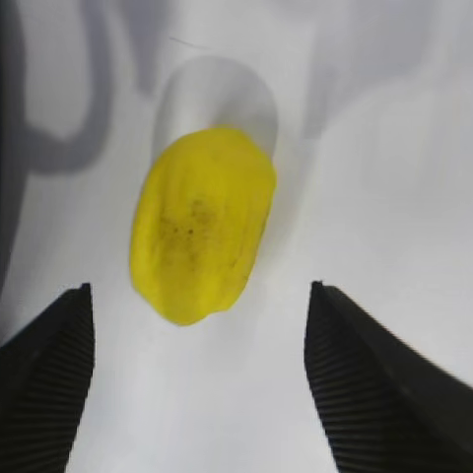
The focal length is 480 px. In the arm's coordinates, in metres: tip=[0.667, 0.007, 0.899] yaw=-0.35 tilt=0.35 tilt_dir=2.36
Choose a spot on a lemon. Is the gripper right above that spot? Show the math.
Lemon: at (202, 237)
Going straight down, the gripper lands at: (217, 289)
Offset right in the picture ≈ -0.005 m
Offset up in the picture ≈ 0.015 m
Picture right, in the arm's axes = (cos(yaw), sin(yaw)) = (cos(-0.35), sin(-0.35)) = (0.939, -0.343)
Picture up, in the arm's axes = (-sin(yaw), cos(yaw)) = (0.343, 0.939)
Move = offset right × picture right + offset up × picture up = -0.005 × (0.939, -0.343) + 0.015 × (0.343, 0.939) = (0.000, 0.016) m
New position = tip + move = (0.667, 0.007) + (0.000, 0.016) = (0.667, 0.023) m
Length of the move = √(0.000² + 0.016²) = 0.016 m
Lined up (within 0.02 m)? 0.016 < 0.02, so yes
